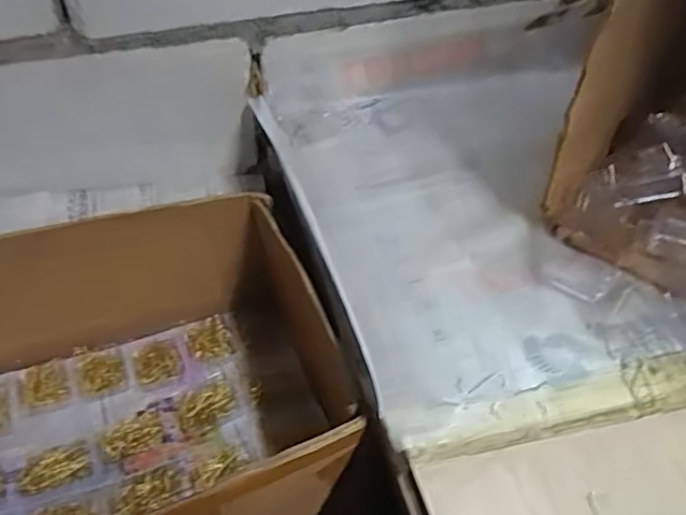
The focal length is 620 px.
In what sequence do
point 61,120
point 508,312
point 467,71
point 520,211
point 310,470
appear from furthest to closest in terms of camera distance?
point 467,71, point 61,120, point 520,211, point 508,312, point 310,470

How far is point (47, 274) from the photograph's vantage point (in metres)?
0.660

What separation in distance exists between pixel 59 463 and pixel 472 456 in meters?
0.445

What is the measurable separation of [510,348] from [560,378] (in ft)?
0.150

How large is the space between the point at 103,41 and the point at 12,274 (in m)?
0.275

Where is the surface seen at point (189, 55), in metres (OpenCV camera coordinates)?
(-0.178, -0.234, 0.716)

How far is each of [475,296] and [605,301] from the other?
4.57 inches

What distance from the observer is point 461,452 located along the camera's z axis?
45.9 centimetres

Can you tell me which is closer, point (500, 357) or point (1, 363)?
point (500, 357)

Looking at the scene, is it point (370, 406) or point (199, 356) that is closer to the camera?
point (370, 406)

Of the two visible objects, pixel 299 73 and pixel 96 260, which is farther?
pixel 299 73

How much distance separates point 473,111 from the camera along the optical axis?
786mm

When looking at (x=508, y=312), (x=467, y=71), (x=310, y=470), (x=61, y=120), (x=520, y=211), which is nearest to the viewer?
(x=310, y=470)

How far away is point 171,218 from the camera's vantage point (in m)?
0.678

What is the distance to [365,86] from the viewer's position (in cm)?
80.3

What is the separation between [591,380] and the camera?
51.3cm

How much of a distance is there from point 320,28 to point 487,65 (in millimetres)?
237

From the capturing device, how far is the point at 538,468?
0.450 metres

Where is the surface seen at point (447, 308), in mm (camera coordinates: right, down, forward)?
(93, 45, 555)

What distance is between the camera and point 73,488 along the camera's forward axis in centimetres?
62.4

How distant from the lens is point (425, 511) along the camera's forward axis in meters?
0.430

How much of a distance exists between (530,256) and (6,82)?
59.4cm

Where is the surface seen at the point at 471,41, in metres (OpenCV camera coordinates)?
(0.163, -0.276, 0.811)
